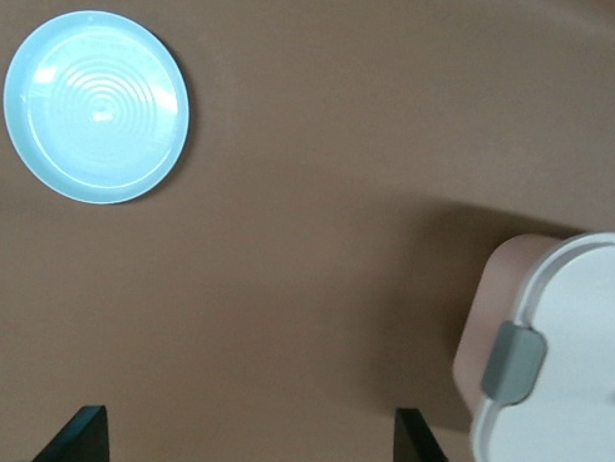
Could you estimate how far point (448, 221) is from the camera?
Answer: 52.6cm.
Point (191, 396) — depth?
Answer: 54.8cm.
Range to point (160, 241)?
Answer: 51.7cm.
